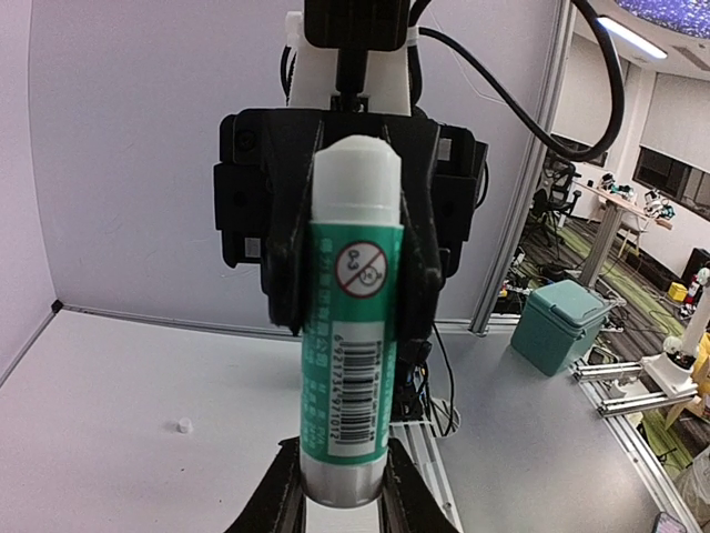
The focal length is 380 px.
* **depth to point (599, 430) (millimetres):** 619
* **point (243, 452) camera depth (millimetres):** 526
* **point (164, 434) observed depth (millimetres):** 519
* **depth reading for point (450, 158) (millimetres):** 151
